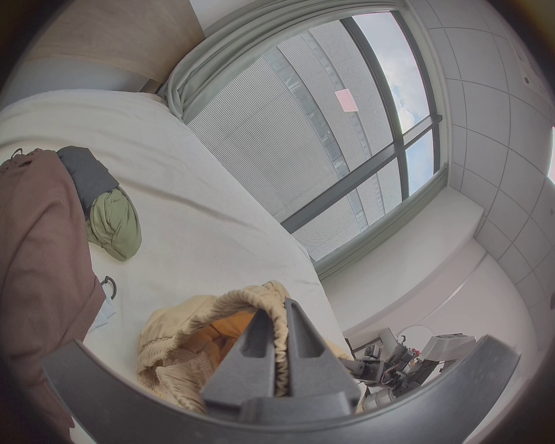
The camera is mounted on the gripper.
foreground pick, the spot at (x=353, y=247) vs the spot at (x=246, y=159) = spot at (x=246, y=159)
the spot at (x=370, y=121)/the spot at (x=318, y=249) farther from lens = spot at (x=318, y=249)
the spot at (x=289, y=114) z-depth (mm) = 1012
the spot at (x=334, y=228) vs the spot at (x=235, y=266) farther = spot at (x=334, y=228)
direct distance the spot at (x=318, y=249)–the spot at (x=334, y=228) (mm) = 316
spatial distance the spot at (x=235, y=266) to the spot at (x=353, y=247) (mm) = 1753
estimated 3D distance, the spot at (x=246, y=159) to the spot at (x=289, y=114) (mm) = 493
